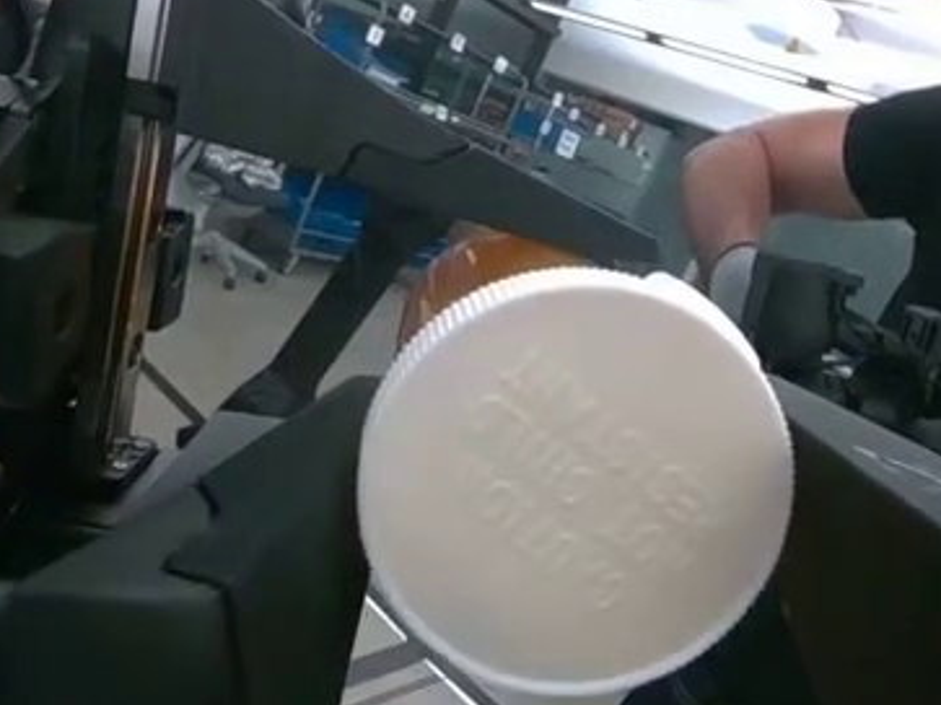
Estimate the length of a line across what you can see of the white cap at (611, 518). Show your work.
Actual size: about 4.7 cm
Edges: (422, 329), (724, 631)
Apparent size = sqrt((724 - 422)^2 + (631 - 329)^2) = 427 px
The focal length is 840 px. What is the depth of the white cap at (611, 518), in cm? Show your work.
Depth = focal length * actual size / apparent size = 840 * 4.7 / 427 = 9.2 cm
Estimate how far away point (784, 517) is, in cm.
8.8
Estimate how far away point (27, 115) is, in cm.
12.4
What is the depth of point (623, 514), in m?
0.090
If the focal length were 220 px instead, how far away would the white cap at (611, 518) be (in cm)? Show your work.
Depth = focal length * actual size / apparent size = 220 * 4.7 / 427 = 2.4 cm
